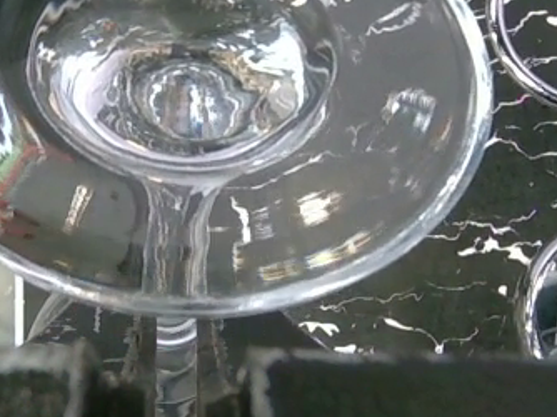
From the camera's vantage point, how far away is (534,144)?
1.585 feet

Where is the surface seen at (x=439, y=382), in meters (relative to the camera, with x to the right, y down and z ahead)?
(0.008, 0.009, 0.036)

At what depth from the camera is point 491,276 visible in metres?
0.47

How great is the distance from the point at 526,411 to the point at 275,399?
0.01 meters

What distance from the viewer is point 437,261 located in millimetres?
475

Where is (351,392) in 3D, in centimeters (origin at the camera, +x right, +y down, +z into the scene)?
(0.4, 0.9, 3.5)

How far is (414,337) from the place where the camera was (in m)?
0.47

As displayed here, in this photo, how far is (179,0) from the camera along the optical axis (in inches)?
4.07

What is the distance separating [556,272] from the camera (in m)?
0.45

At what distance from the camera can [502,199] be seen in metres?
0.48

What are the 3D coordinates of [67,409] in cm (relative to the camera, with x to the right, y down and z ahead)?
(-1.4, 1.3, 4.3)

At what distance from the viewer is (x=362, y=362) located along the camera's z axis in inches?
1.39

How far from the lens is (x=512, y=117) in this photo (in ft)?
1.61
